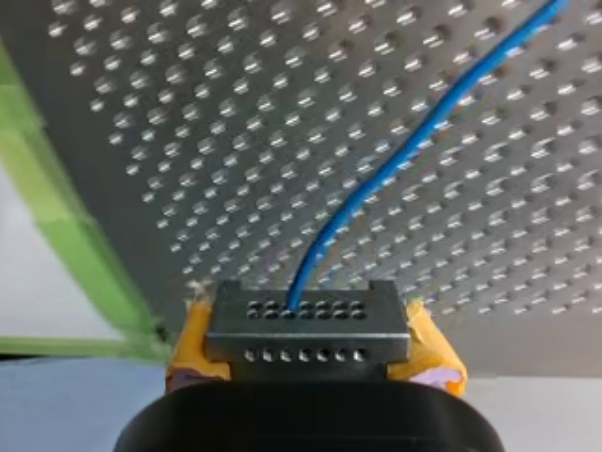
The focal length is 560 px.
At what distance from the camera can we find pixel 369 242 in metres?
0.323

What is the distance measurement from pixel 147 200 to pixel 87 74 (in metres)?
0.081

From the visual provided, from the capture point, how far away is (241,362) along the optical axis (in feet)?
0.370

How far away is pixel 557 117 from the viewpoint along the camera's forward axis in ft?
0.824

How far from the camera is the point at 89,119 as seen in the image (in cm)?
30.3

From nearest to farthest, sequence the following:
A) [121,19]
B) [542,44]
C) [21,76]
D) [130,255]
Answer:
1. [542,44]
2. [121,19]
3. [21,76]
4. [130,255]

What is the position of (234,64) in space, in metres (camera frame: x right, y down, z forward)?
(-0.031, -0.074, 0.265)

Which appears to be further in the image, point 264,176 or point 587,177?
point 264,176

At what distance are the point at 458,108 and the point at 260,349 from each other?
0.183 meters

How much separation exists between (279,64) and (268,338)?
0.177 meters

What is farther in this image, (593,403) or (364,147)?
(593,403)

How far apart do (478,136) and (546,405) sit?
238mm

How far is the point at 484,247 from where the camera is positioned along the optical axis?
1.009 feet

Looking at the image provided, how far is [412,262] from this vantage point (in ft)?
1.078

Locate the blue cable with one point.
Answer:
(422, 132)

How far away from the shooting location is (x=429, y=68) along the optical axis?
248mm

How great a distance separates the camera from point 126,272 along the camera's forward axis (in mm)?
386

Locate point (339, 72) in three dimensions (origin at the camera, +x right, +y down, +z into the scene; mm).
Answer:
(17, -69, 257)
